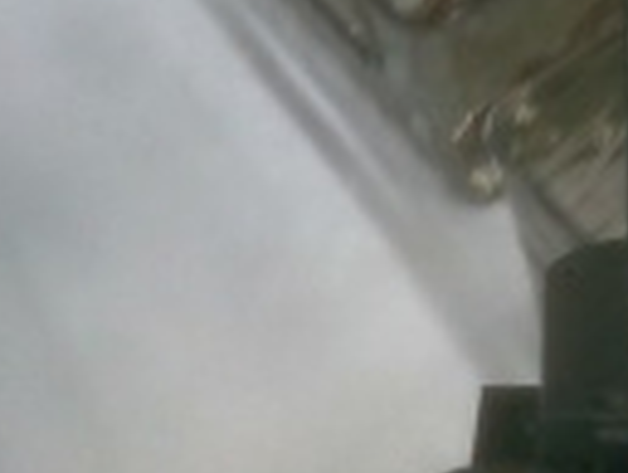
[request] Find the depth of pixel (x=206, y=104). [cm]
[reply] 35.0 cm.
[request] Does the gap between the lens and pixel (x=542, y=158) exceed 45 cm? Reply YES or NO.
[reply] NO.
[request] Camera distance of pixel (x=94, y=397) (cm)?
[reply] 30.6 cm.
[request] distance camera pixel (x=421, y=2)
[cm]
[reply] 34.2 cm.
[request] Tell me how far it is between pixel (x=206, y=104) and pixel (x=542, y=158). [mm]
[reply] 143 mm.
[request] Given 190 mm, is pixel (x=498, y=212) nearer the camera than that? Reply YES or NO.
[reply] NO.
